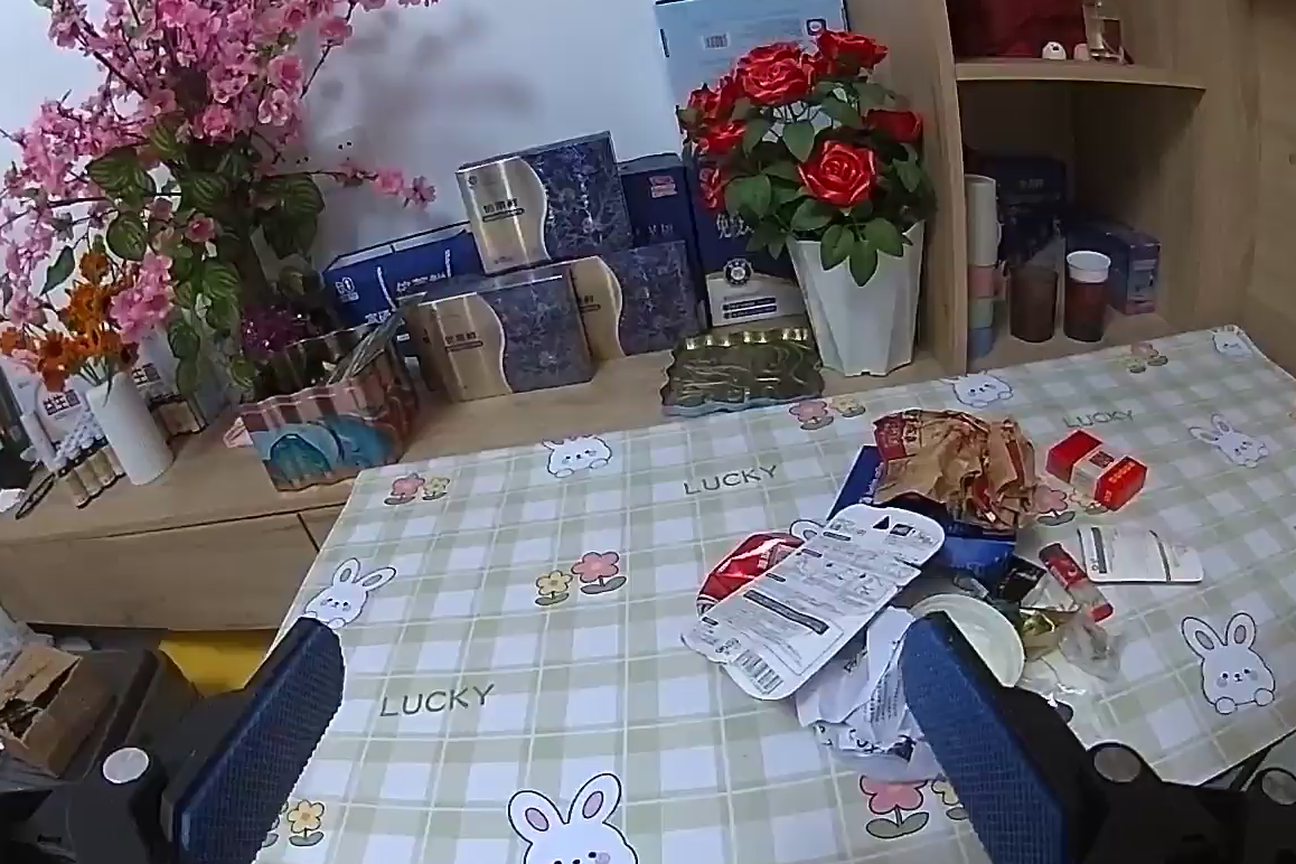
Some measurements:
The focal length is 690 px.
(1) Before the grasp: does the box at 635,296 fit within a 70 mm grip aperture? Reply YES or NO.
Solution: NO
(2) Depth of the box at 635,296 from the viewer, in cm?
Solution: 97.4 cm
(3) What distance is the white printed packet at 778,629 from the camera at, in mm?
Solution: 397 mm
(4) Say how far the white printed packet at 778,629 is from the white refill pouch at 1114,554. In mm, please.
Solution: 302 mm
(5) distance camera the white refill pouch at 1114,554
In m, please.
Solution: 0.437 m
